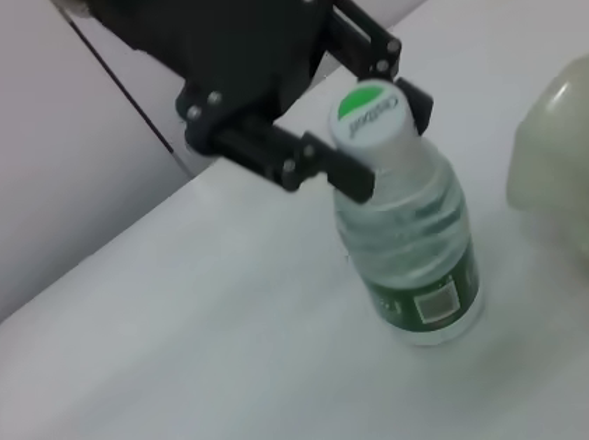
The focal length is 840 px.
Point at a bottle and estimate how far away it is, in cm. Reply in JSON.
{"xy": [409, 245], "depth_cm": 39.0}
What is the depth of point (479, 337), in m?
0.458
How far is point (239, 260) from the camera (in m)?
0.658
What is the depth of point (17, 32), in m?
0.755
